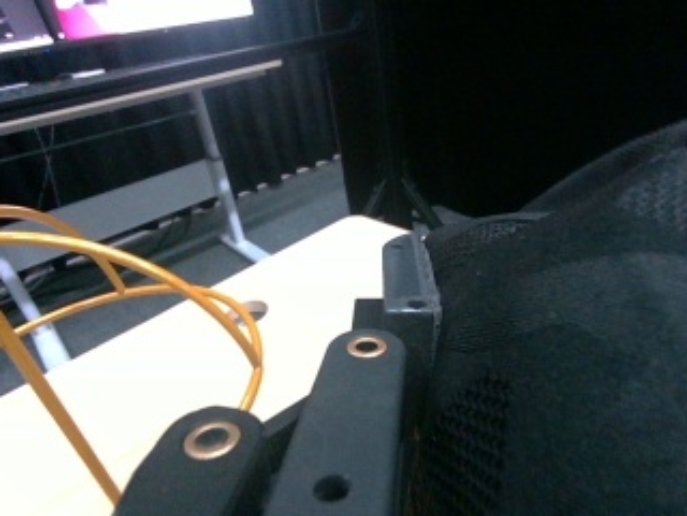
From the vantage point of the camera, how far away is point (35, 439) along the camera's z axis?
1.409 ft

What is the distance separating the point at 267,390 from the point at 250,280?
0.662ft

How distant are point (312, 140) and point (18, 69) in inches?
52.22

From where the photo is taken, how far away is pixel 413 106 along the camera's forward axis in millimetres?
1572

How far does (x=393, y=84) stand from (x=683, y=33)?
0.81 m

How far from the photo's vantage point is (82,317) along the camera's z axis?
175.3cm

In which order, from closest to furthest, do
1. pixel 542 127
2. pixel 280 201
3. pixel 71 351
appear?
pixel 542 127
pixel 71 351
pixel 280 201

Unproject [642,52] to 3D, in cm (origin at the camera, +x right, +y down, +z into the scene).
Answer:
(66.0, -45.3, 96.9)

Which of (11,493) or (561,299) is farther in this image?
(11,493)

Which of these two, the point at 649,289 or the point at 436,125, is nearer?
the point at 649,289

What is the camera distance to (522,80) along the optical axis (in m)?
1.22

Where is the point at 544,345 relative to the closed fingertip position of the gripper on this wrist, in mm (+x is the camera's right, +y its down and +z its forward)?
(10, 5, -47)

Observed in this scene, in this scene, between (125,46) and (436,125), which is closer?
(436,125)

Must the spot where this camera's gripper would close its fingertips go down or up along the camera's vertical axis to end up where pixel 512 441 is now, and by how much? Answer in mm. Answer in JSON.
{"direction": "down", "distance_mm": 18}

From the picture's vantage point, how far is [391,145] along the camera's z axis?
158.3 centimetres

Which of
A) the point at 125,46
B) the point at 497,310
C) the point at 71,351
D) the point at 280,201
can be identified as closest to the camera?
the point at 497,310

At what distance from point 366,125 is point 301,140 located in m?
1.03

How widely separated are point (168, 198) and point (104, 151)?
341mm

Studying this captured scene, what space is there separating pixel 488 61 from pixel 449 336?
54.15 inches

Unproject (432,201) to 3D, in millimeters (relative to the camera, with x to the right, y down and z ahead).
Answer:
(337, -214, 1735)

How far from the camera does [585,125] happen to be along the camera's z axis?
44.99 inches

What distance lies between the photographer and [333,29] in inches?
57.65

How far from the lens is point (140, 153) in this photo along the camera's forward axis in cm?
197.4

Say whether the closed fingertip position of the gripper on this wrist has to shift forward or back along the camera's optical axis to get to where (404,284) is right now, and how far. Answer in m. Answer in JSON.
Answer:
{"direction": "back", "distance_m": 0.022}

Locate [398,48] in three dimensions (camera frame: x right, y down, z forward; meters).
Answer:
(0.178, -0.676, 1.493)

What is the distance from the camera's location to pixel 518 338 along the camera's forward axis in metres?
0.07

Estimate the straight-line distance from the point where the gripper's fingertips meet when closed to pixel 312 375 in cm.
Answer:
34.7
